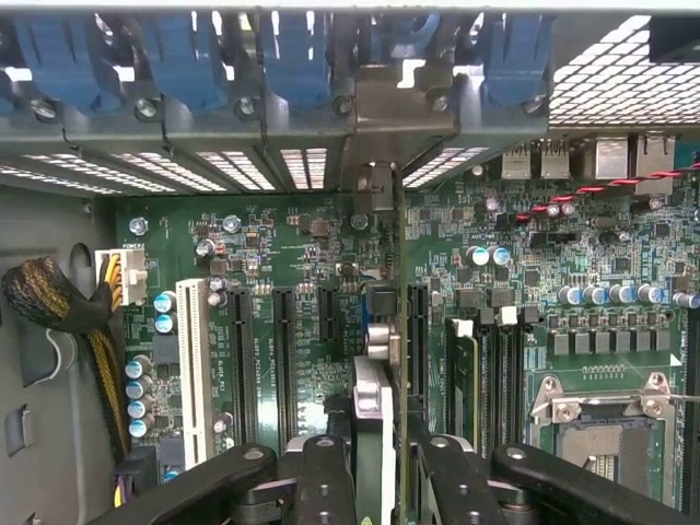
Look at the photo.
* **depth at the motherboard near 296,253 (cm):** 19.9
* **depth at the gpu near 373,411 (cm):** 12.4
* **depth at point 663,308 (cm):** 21.3
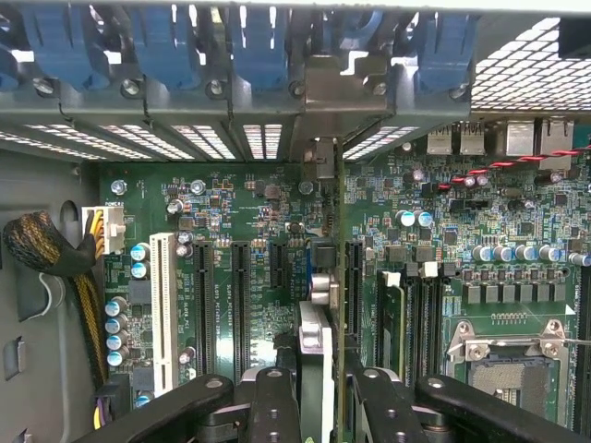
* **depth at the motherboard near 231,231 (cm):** 19.9
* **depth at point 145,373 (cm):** 19.7
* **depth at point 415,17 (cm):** 8.1
